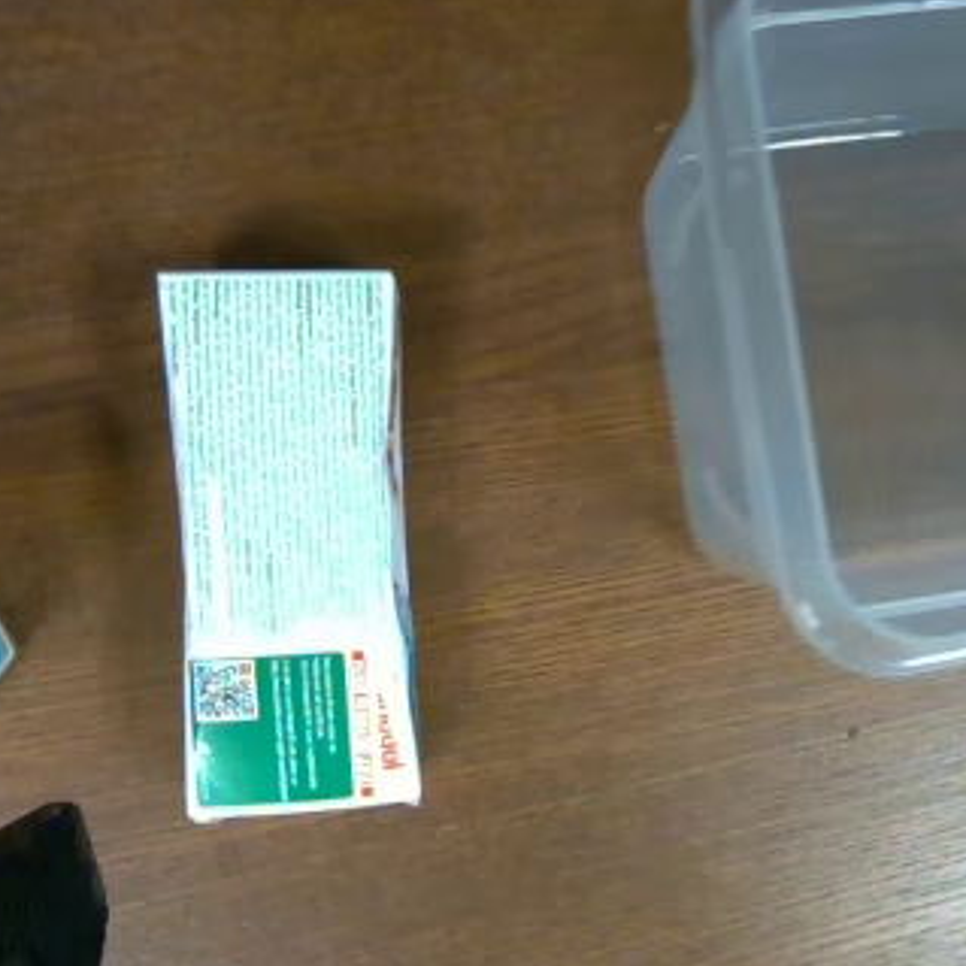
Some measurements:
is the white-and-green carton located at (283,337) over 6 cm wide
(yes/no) No.
